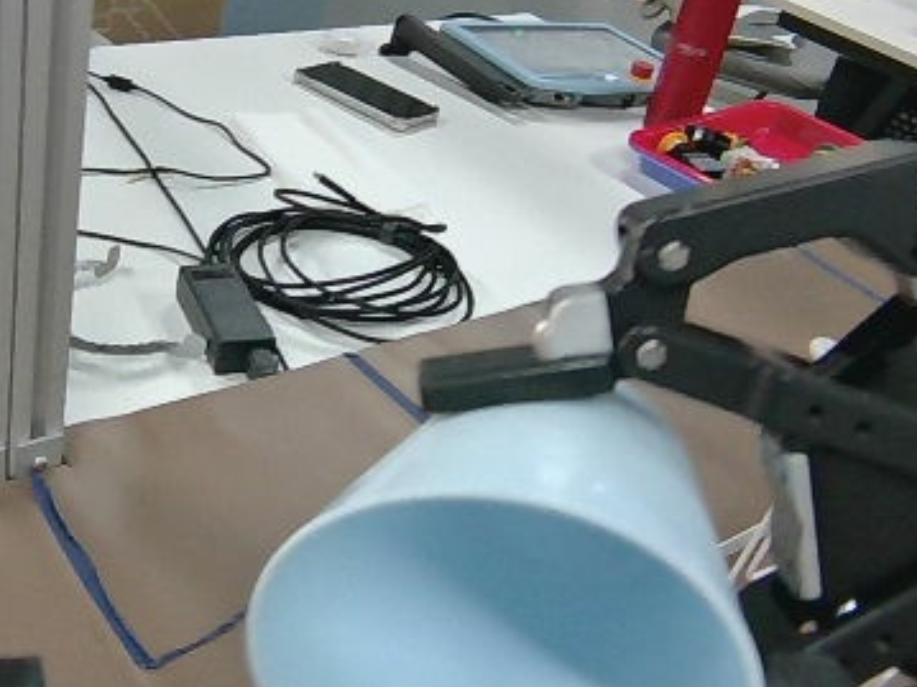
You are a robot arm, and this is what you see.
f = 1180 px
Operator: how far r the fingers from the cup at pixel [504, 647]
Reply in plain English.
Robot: The distance separating the cup at pixel [504, 647] from the fingertips is 3.0 in.
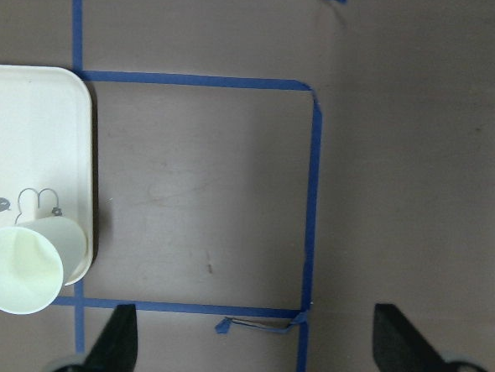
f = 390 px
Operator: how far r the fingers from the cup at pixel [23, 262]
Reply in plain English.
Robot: The distance separating the cup at pixel [23, 262] from the fingertips is 12.6 in.
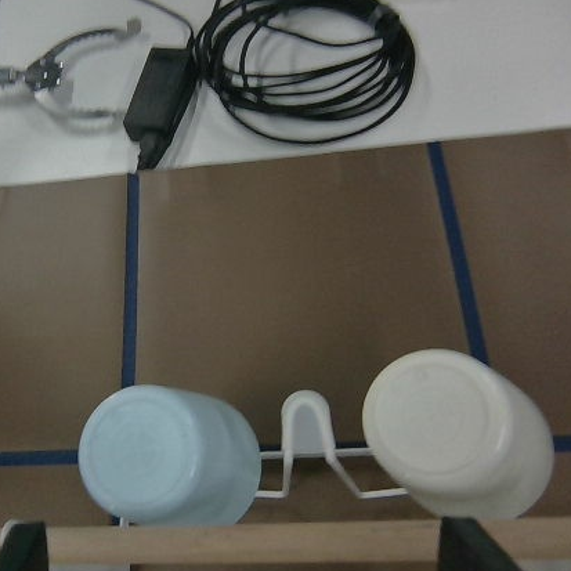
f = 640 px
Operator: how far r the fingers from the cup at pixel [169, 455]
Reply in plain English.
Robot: The distance separating the cup at pixel [169, 455] from the fingertips is 4.1 in.
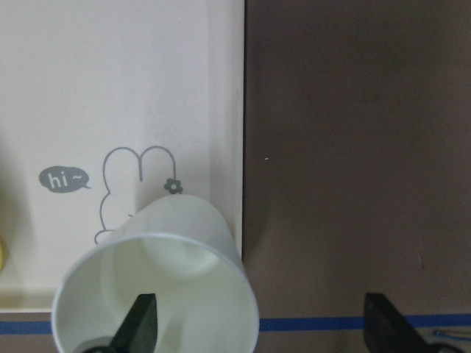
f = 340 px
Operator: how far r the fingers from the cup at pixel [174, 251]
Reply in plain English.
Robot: The distance separating the cup at pixel [174, 251] from the fingertips is 3.0 in.
